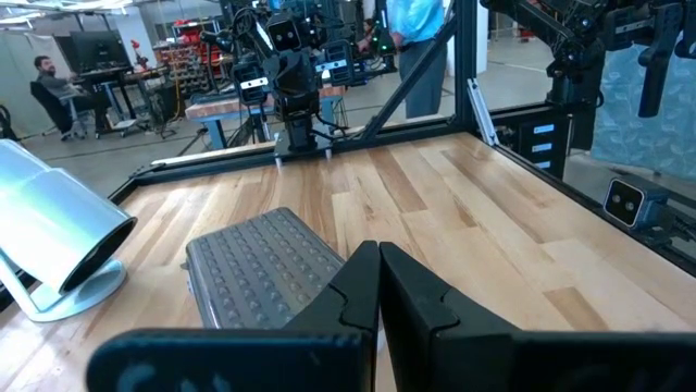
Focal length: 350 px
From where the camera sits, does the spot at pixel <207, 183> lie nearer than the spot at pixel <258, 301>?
no
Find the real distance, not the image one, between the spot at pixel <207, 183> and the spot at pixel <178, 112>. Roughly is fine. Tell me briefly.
Straight line: 161 in.
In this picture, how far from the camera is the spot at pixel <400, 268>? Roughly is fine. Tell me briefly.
I'd say 3 in.
